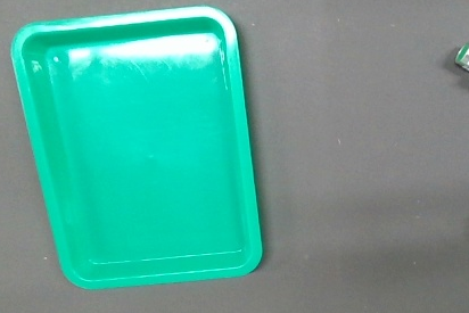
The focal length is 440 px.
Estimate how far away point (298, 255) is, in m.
0.600
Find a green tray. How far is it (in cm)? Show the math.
Pixel: (132, 96)
Endpoints: (120, 15), (152, 284)
Size in the image = sqrt((152 - 120)^2 + (284 - 15)^2) = 271 px
True size ≈ 33.2 cm
Distance = focal length * true size / size in the image = 440 * 33.2 / 271 = 53.9 cm
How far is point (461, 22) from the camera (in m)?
0.528
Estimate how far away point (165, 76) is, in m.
0.541
